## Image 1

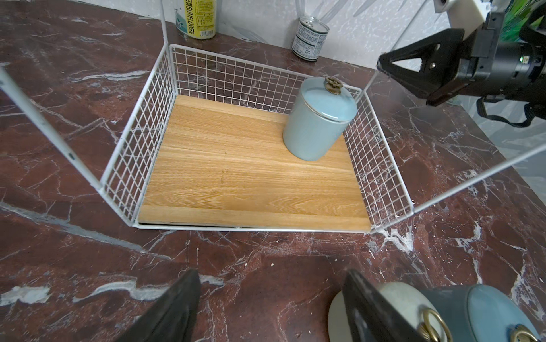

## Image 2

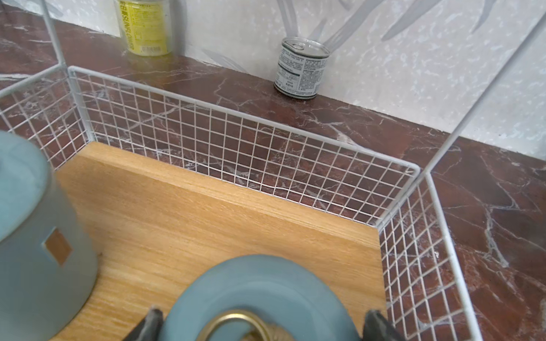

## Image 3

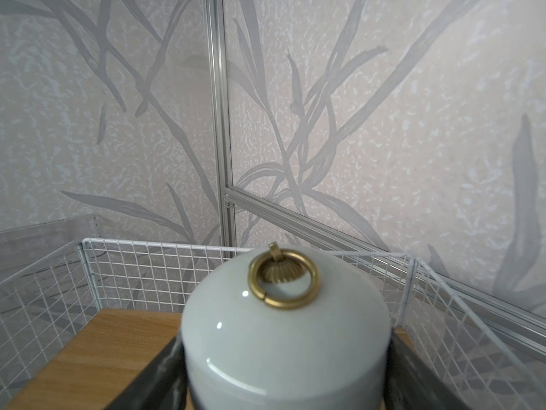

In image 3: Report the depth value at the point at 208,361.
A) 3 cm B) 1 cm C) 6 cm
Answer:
C)
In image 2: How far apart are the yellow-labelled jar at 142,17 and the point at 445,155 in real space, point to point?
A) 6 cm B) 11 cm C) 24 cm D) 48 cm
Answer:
D)
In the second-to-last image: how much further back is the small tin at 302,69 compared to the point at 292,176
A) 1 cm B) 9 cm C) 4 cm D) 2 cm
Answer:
B)
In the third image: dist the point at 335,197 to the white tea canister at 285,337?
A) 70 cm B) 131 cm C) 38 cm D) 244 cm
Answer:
C)
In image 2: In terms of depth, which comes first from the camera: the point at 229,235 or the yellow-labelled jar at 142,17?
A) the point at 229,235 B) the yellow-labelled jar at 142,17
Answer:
A)
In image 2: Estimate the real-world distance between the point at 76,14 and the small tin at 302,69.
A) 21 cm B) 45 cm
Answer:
B)
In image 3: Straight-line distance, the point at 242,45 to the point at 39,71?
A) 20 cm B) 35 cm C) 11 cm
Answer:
B)
